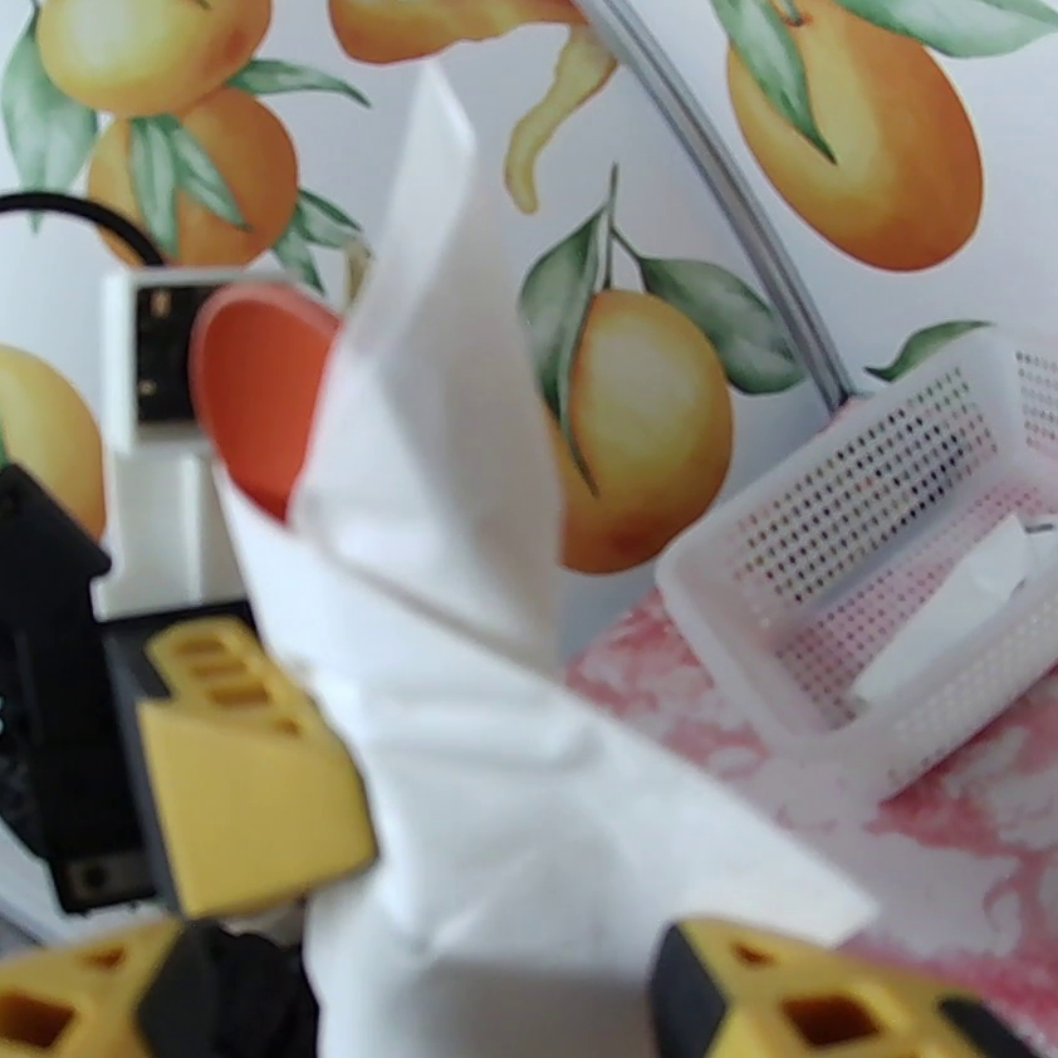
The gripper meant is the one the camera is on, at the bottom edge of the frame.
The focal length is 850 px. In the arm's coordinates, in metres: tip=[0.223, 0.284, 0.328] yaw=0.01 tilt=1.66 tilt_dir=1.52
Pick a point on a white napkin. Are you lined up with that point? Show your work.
White napkin: pixel (478, 970)
Going straight down, the gripper lands at: (542, 1055)
Offset right in the image ≈ -0.001 m
Offset up in the image ≈ 0.007 m
Image right, in the arm's axes = (cos(yaw), sin(yaw)) = (cos(0.01), sin(0.01)) = (1.000, 0.010)
Image up, in the arm's axes = (-sin(yaw), cos(yaw)) = (-0.010, 1.000)
Move = offset right · image right + offset up · image up = -0.001 · (1.000, 0.010) + 0.007 · (-0.010, 1.000) = (-0.001, 0.007) m
Target = tip + move = (0.223, 0.284) + (-0.001, 0.007) = (0.222, 0.291) m
Length of the move = √((-0.001)² + 0.007²) = 0.007 m
Lined up (within 0.02 m)? 0.007 < 0.02, so yes
